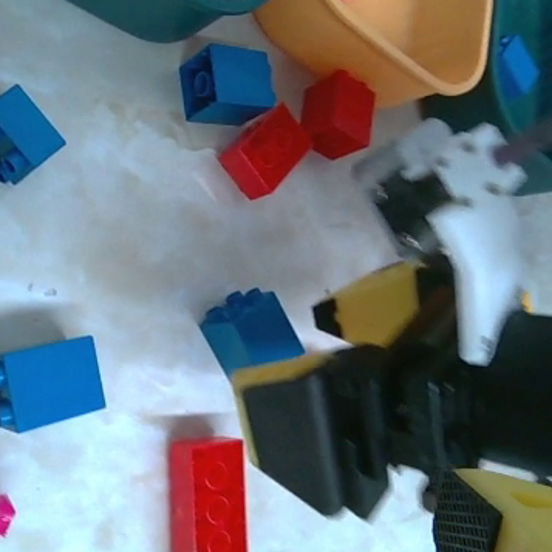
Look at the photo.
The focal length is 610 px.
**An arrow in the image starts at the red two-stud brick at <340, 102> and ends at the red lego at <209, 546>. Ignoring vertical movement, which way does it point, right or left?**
left

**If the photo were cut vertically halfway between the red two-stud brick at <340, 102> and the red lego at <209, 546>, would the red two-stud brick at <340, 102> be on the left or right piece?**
right

